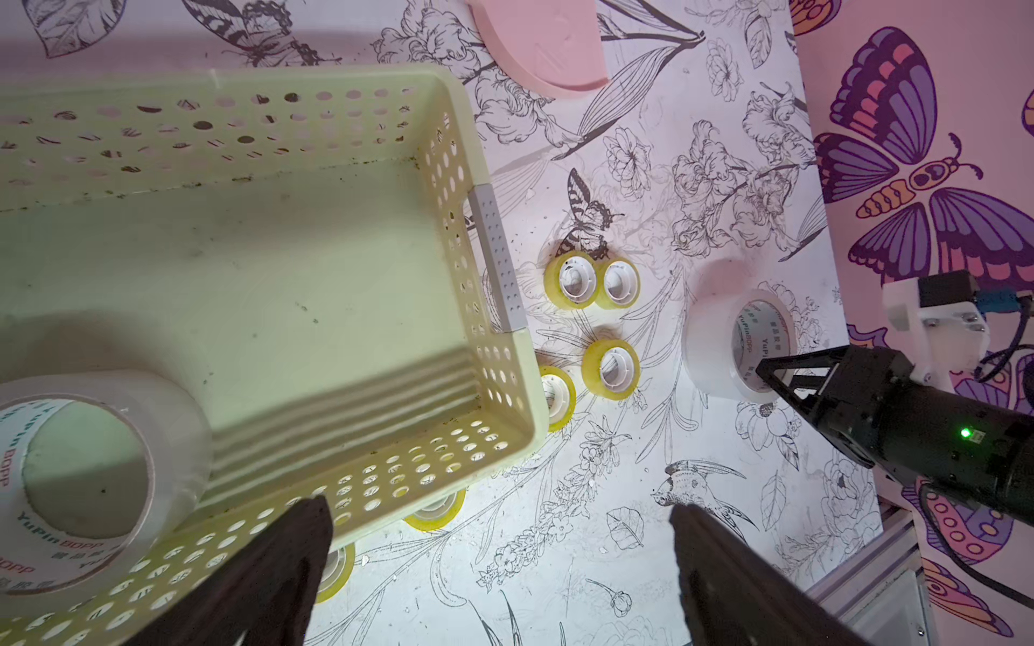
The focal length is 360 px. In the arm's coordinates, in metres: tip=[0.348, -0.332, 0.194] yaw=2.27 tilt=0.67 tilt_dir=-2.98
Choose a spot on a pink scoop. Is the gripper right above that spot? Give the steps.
Pink scoop: at (540, 36)
Where the gripper would land: (408, 417)
Offset right in the picture ~ 0.105 m
Offset up in the picture ~ 0.297 m
Picture right, in the arm's axes = (cos(yaw), sin(yaw)) = (cos(2.27), sin(2.27)) = (-0.644, 0.765)
Picture up, in the arm's axes = (-sin(yaw), cos(yaw)) = (-0.765, -0.644)
Move = offset right * picture right + offset up * picture up = 0.105 * (-0.644, 0.765) + 0.297 * (-0.765, -0.644) = (-0.295, -0.111) m
New position = tip + move = (0.348, -0.332) + (-0.295, -0.111) = (0.053, -0.443) m
Distance to move = sqrt((-0.295)**2 + (-0.111)**2) = 0.315 m
Lined up (within 0.02 m)? 0.315 >= 0.02, so no
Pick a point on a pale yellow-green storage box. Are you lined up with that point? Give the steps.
Pale yellow-green storage box: at (235, 243)
Where the gripper would land: (408, 417)
Offset right in the picture ~ -0.108 m
Offset up in the picture ~ 0.108 m
Picture right, in the arm's axes = (cos(yaw), sin(yaw)) = (cos(2.27), sin(2.27)) = (-0.644, 0.765)
Picture up, in the arm's axes = (-sin(yaw), cos(yaw)) = (-0.765, -0.644)
Move = offset right * picture right + offset up * picture up = -0.108 * (-0.644, 0.765) + 0.108 * (-0.765, -0.644) = (-0.013, -0.152) m
New position = tip + move = (0.348, -0.332) + (-0.013, -0.152) = (0.335, -0.484) m
Distance to move = sqrt((-0.013)**2 + (-0.152)**2) = 0.153 m
Lined up (within 0.02 m)? 0.153 >= 0.02, so no
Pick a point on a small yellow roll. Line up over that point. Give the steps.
Small yellow roll: at (612, 371)
Where the gripper would land: (408, 417)
Offset right in the picture ~ 0.179 m
Offset up in the picture ~ 0.026 m
Picture right, in the arm's axes = (cos(yaw), sin(yaw)) = (cos(2.27), sin(2.27)) = (-0.644, 0.765)
Picture up, in the arm's axes = (-sin(yaw), cos(yaw)) = (-0.765, -0.644)
Move = offset right * picture right + offset up * picture up = 0.179 * (-0.644, 0.765) + 0.026 * (-0.765, -0.644) = (-0.135, 0.120) m
New position = tip + move = (0.348, -0.332) + (-0.135, 0.120) = (0.213, -0.212) m
Distance to move = sqrt((-0.135)**2 + 0.120**2) = 0.181 m
Lined up to begin with (within 0.02 m)? 0.181 >= 0.02, so no
